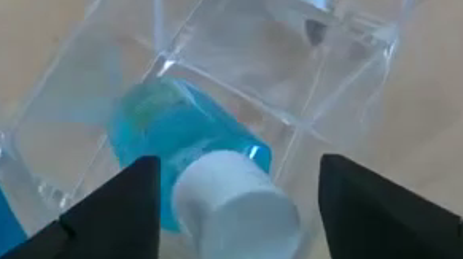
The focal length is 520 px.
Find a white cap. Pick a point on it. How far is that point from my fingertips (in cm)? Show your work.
Where the fingertips would meet: pixel (238, 173), depth ≈ 11.0 cm
White cap: pixel (237, 215), depth ≈ 10.1 cm
Ahead = object depth - fingertip depth = 10.1 - 11.0 = -0.9 cm
Right of the fingertips ≈ -0.1 cm
Down from the fingertips ≈ 0.7 cm
Straight-line distance = sqrt(ahead^2 + right^2 + down^2) = sqrt((-0.9)^2 + (-0.1)^2 + 0.7^2) = 1.1 cm
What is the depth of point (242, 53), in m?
0.189
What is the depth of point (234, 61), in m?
0.188
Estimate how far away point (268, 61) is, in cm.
18.8
